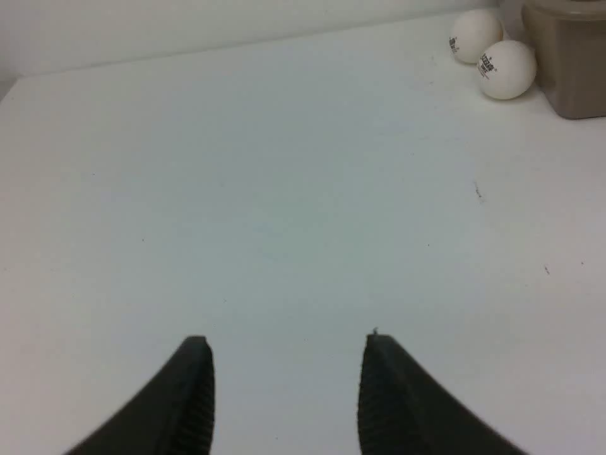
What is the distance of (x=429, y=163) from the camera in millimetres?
384

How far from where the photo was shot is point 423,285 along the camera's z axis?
0.995ft

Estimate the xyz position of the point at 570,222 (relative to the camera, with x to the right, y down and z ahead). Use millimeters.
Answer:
(149, -3, 328)

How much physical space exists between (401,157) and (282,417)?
0.210 meters

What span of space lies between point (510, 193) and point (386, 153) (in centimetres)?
8.8

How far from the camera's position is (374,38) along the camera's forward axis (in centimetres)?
54.4

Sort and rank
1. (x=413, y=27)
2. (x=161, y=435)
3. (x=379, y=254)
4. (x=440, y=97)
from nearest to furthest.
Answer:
(x=161, y=435) < (x=379, y=254) < (x=440, y=97) < (x=413, y=27)

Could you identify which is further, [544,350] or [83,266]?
[83,266]

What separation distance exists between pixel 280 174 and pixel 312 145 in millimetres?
40

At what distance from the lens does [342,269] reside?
319 mm

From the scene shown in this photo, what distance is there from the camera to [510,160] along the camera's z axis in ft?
1.235

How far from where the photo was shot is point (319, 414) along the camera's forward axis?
0.819 feet

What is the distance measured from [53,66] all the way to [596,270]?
51.3 cm

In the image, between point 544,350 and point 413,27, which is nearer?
point 544,350

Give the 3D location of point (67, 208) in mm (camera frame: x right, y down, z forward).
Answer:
(-163, -13, 388)

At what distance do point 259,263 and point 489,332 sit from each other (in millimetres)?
129

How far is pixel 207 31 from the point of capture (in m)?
0.554

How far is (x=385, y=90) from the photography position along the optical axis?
0.467 meters

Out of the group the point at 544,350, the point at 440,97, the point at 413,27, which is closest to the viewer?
the point at 544,350

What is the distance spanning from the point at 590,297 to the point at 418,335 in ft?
0.283

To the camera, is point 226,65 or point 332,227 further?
point 226,65

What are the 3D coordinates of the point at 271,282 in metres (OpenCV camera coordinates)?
(-0.018, 0.031, 0.317)

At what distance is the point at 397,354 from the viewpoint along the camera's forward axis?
10.7 centimetres
